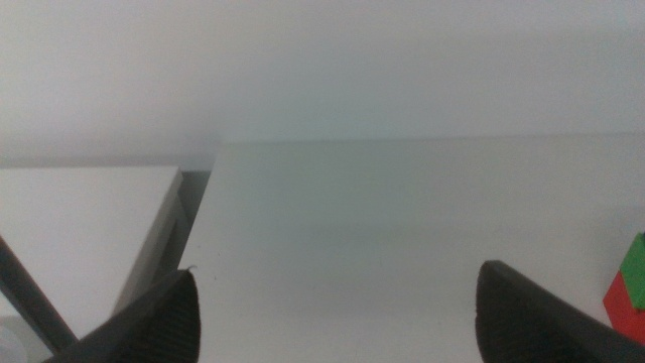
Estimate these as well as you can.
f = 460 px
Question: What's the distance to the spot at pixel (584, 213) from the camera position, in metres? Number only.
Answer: 0.60

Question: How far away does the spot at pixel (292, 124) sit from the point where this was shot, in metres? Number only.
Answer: 0.76

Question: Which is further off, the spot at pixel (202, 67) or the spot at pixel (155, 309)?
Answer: spot at pixel (202, 67)

